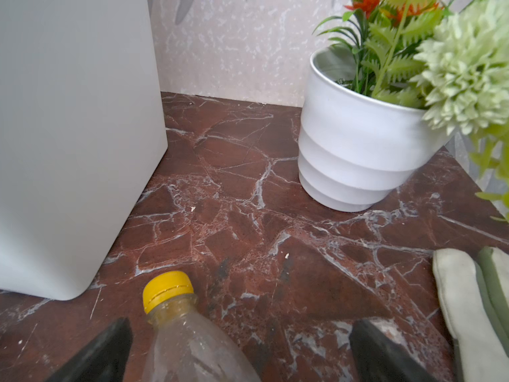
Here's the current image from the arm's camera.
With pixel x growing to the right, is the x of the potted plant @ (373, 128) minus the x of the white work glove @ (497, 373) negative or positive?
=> negative
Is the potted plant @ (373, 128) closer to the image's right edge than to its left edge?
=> yes
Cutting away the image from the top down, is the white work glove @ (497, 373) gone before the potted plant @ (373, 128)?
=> no
